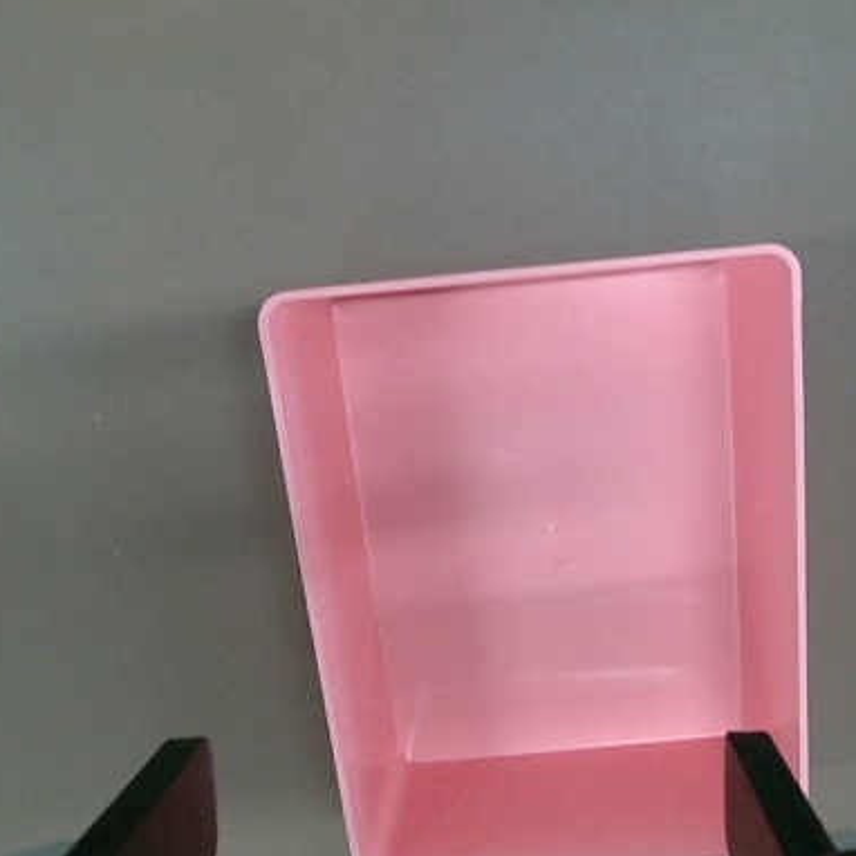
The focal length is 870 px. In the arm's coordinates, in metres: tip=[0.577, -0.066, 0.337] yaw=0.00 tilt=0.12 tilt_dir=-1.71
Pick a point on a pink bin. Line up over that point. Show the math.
Pink bin: pixel (545, 462)
Going straight down, the gripper lands at: (511, 397)
Offset right in the image ≈ 0.019 m
Offset up in the image ≈ -0.038 m
Image right, in the arm's axes = (cos(yaw), sin(yaw)) = (cos(0.00), sin(0.00)) = (1.000, 0.000)
Image up, in the arm's axes = (-sin(yaw), cos(yaw)) = (0.000, 1.000)
Move = offset right × image right + offset up × image up = 0.019 × (1.000, 0.000) + (-0.038) × (0.000, 1.000) = (0.019, -0.038) m
Target = tip + move = (0.577, -0.066) + (0.019, -0.038) = (0.596, -0.104) m
Length of the move = √(0.019² + (-0.038)²) = 0.042 m
Lined up before moving (within 0.02 m)? 0.042 ≥ 0.02, so no
